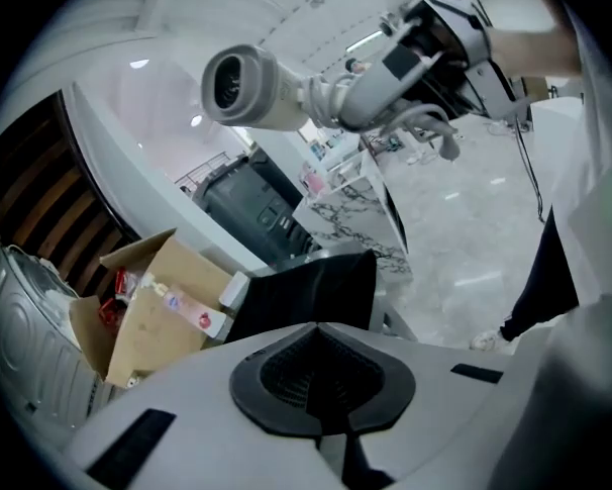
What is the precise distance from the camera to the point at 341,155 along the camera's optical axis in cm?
145.5

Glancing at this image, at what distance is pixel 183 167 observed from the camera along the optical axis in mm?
4079

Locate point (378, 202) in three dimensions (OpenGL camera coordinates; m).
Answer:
(0.315, 0.188, -0.620)

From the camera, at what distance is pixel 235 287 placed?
48.8 centimetres

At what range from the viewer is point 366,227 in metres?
0.74

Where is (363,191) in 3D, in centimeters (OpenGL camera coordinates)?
(24.1, 23.0, -60.9)

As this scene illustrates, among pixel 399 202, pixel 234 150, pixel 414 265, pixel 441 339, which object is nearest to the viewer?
pixel 441 339

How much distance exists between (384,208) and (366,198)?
0.10 metres

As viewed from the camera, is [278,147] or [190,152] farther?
[190,152]

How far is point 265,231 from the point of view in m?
1.06

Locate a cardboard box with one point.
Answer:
(158, 314)

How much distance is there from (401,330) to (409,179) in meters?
1.93

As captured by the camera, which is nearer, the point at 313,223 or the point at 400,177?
the point at 313,223

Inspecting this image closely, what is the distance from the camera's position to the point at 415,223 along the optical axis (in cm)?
118.0

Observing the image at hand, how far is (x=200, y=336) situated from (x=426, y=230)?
155.1 cm

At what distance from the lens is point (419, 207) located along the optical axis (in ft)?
4.12

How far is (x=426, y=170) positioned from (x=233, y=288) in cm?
233.6

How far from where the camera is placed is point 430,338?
0.61 meters
